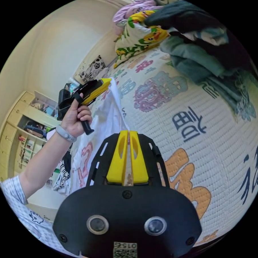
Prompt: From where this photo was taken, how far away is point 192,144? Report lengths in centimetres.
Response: It's roughly 13.1 cm from the lens.

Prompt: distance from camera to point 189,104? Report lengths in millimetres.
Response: About 161 mm from the camera.

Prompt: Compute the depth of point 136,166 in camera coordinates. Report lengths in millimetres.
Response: Around 68 mm.

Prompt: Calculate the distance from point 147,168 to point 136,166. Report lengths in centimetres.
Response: roughly 1.0 cm

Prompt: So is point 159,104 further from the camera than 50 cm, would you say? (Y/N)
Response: N

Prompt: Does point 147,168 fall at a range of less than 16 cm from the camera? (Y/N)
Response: Y

